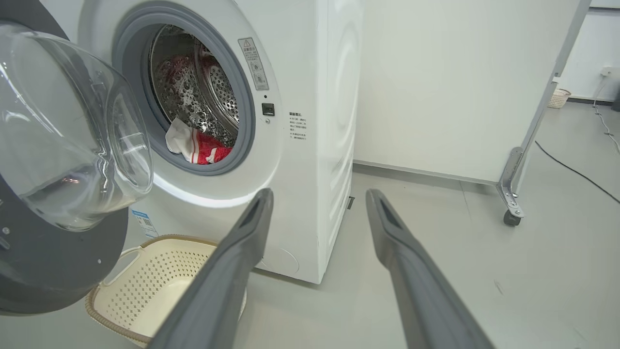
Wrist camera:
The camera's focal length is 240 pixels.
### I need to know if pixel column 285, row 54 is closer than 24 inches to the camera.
Yes

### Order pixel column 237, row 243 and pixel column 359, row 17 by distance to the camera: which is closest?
Pixel column 237, row 243

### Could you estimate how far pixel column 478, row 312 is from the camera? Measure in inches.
Approx. 22.5 inches

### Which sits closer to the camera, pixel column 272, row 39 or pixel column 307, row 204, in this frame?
Pixel column 272, row 39

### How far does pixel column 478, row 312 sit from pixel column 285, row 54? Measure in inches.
Approx. 27.7 inches

